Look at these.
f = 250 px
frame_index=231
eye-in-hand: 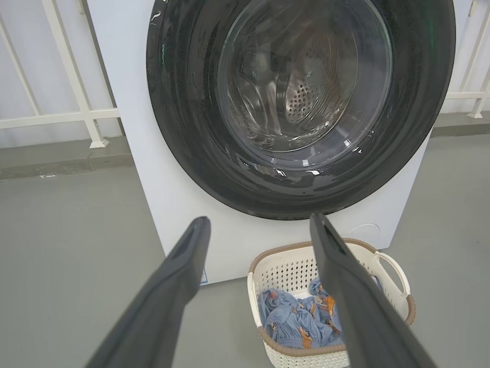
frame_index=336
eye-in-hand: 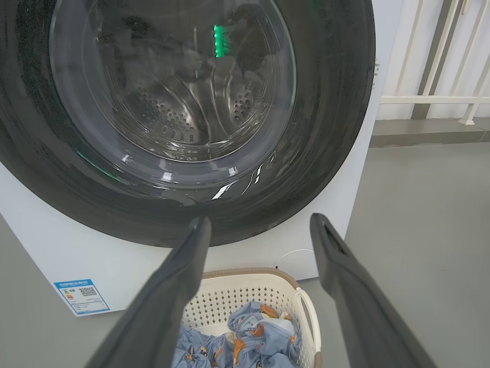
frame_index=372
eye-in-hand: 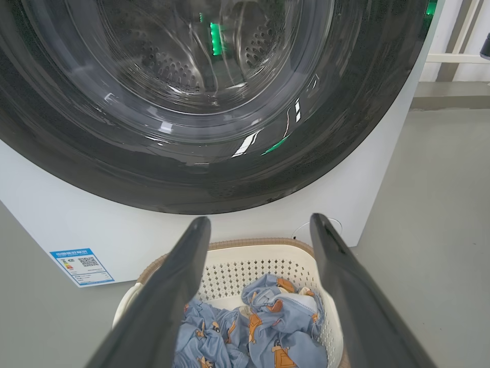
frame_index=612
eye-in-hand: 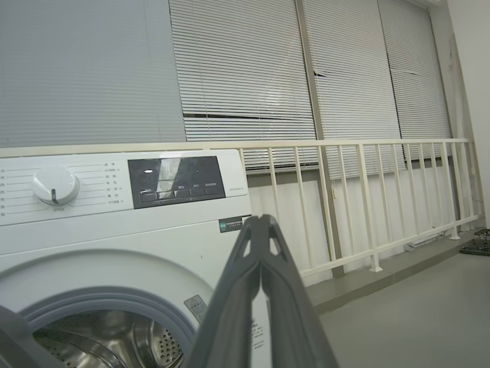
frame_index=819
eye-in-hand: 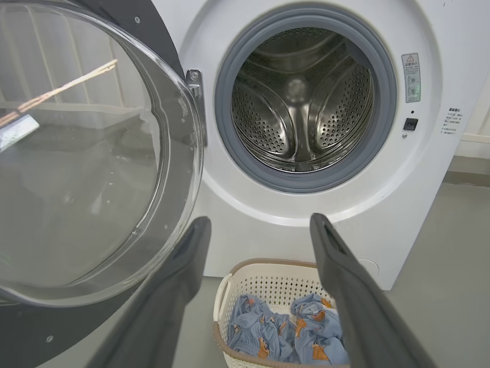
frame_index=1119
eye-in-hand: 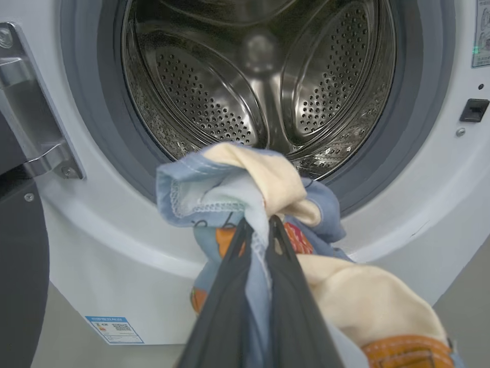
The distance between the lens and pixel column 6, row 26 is 179 mm.
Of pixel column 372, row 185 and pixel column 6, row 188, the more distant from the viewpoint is pixel column 372, row 185.
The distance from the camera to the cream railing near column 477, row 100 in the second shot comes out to 1254 mm.
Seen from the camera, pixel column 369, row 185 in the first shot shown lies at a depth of 468 mm.
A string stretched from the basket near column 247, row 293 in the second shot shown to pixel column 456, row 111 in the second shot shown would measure 1675 mm.
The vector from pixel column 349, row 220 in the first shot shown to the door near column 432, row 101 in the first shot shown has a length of 300 mm.
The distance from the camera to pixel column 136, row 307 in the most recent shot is 376 mm.
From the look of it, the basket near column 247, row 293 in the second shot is 493 mm from the camera.
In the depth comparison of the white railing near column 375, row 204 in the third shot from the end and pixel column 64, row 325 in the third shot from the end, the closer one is pixel column 64, row 325 in the third shot from the end.
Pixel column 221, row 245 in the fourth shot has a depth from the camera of 436 mm.
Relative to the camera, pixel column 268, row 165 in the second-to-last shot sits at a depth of 523 mm.
